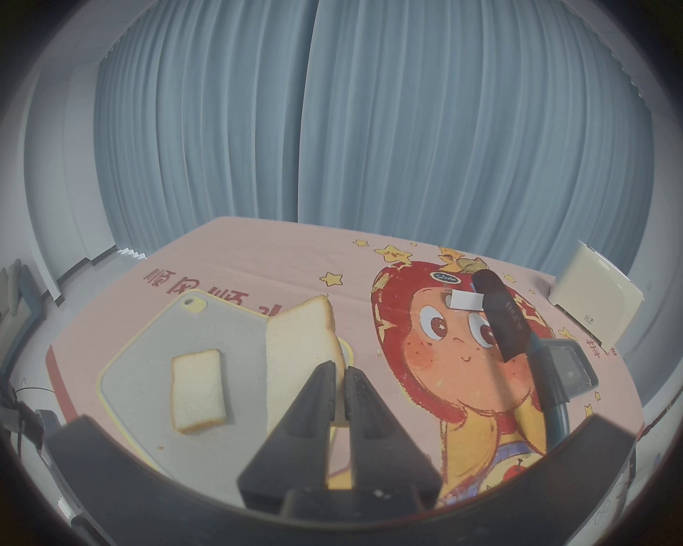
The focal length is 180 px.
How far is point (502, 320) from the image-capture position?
0.195 metres

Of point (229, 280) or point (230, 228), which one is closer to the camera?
point (229, 280)

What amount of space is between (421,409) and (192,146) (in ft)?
5.171

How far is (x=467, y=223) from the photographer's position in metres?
0.842

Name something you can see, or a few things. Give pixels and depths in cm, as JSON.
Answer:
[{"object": "held slice", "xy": [298, 348], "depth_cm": 10.0}]

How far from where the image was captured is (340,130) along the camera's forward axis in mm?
721

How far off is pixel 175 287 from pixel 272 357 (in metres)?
0.261

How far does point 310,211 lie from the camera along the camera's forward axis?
0.948 metres

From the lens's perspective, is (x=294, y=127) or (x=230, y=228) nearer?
(x=230, y=228)

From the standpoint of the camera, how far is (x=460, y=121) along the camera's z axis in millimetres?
584

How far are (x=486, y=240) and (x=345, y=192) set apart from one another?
81.2 cm

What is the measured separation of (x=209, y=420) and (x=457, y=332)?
0.289m

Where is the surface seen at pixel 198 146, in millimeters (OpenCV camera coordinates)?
(-909, -812, 844)

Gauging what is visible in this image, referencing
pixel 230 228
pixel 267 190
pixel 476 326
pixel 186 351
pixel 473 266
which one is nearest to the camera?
pixel 186 351

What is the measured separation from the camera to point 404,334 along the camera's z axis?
0.703ft

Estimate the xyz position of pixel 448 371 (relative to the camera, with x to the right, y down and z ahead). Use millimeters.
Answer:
(119, 108, 173)

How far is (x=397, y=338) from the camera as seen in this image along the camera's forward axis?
20.9 centimetres

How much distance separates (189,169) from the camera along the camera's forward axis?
0.928m
